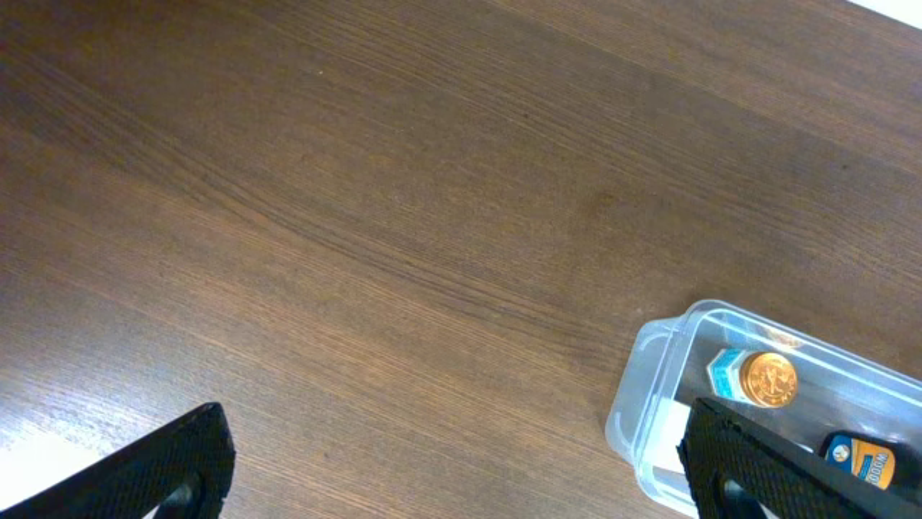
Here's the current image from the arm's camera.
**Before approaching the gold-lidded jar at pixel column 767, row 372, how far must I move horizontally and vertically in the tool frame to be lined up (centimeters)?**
right by 22.3 centimeters, down by 15.1 centimeters

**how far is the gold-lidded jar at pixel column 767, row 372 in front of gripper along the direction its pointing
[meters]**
0.199 meters

